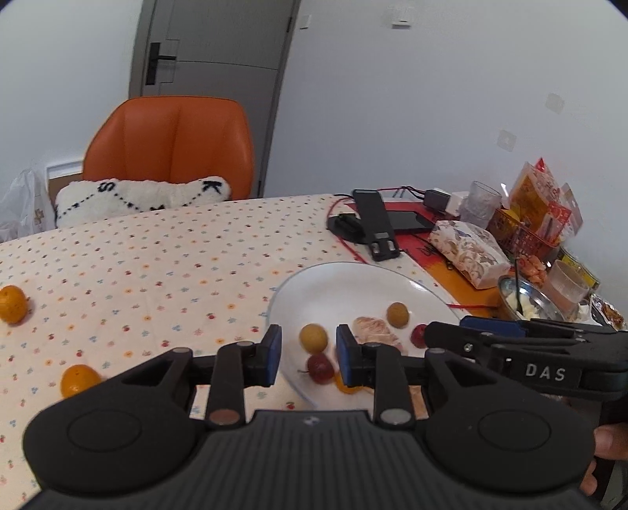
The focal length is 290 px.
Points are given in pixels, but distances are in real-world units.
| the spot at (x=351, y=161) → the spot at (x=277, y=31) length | 3.2 feet. |
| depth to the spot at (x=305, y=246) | 1.4 feet. |
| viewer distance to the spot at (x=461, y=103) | 2.4 feet. |
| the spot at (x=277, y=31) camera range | 4.2 feet. |
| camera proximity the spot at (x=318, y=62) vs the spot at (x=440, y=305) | The spot at (x=440, y=305). |
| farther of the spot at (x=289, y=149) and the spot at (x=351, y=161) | The spot at (x=289, y=149). |
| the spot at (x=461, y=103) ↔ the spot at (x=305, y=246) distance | 2.5 feet. |
